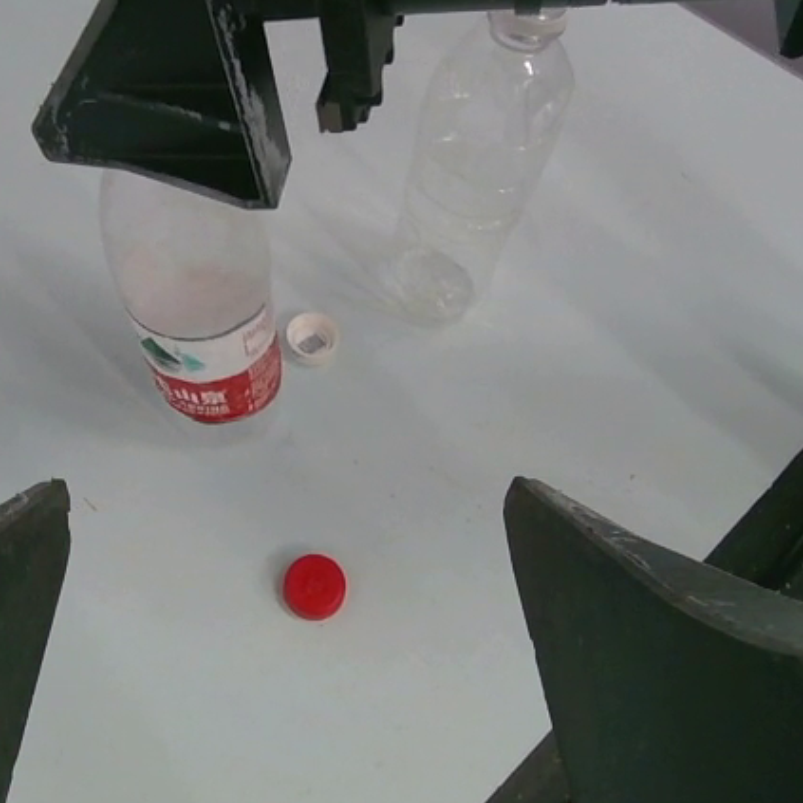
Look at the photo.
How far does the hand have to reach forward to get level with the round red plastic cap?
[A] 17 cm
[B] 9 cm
B

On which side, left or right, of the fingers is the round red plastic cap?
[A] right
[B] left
A

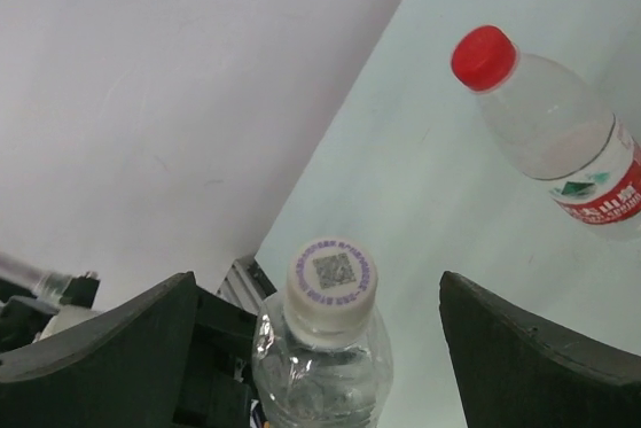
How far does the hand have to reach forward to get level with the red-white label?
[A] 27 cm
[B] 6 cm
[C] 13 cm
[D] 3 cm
C

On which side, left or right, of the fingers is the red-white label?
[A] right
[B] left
A

